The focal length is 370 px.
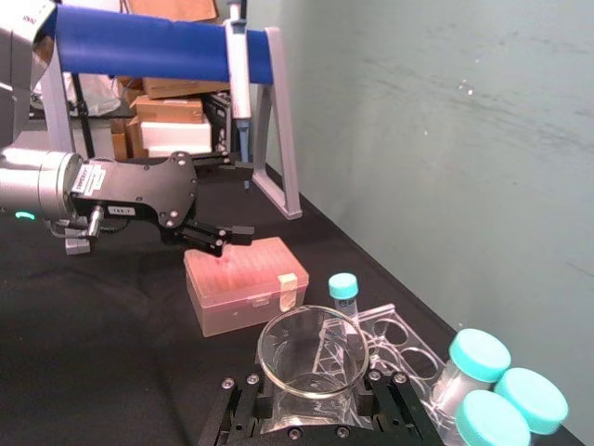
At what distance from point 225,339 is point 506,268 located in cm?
62.2

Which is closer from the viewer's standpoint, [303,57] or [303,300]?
[303,300]

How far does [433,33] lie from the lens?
0.802 meters

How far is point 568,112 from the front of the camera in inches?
23.55

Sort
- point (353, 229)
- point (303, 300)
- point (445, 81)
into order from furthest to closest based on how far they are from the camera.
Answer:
point (353, 229)
point (445, 81)
point (303, 300)

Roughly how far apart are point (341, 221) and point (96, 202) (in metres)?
0.999

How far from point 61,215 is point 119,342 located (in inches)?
5.33

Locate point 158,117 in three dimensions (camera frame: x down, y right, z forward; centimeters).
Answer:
(-50.4, -64.9, 172.1)

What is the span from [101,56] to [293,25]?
3.480 feet

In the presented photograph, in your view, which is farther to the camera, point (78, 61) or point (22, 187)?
point (78, 61)

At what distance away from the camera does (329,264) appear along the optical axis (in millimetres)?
510

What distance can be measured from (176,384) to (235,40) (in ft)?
1.323

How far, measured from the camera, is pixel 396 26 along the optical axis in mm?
893

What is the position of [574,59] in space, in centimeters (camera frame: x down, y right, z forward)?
(-26.3, 44.7, 58.0)

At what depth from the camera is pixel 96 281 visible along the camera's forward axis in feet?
1.368

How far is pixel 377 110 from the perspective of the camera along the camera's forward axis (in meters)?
0.993

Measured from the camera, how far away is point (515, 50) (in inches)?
25.89

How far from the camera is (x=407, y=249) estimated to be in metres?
0.979

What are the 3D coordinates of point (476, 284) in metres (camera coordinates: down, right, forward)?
(0.135, 0.402, 0.807)

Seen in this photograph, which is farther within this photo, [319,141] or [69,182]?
[319,141]

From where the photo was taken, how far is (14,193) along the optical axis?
0.906 feet

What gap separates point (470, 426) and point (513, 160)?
63.7 centimetres

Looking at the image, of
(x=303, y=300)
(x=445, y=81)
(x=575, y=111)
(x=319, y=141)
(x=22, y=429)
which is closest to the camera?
(x=22, y=429)
